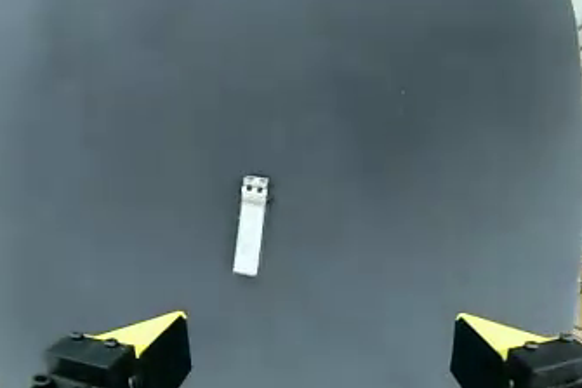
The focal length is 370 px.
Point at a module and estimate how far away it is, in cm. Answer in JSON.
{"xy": [252, 223], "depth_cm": 20.5}
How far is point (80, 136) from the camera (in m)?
0.225
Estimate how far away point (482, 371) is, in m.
0.085
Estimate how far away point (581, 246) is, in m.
0.192
